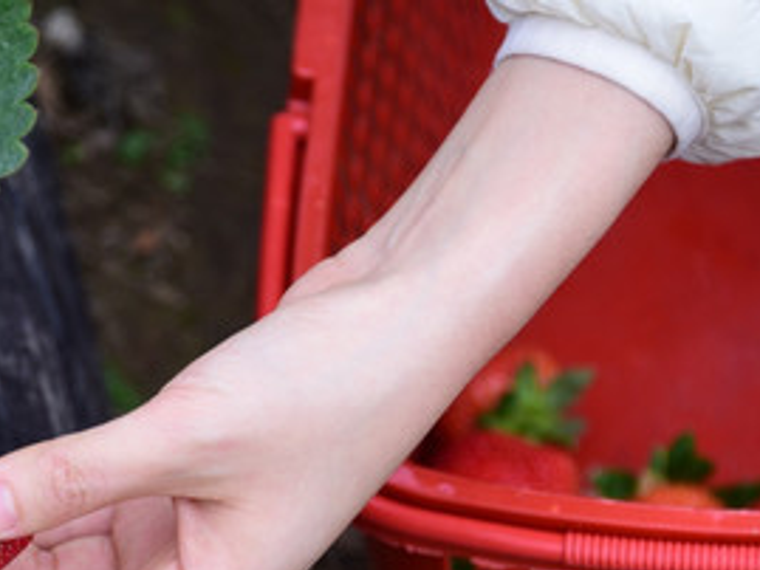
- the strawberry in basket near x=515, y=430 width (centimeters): 3.7
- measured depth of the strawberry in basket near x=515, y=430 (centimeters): 79.9
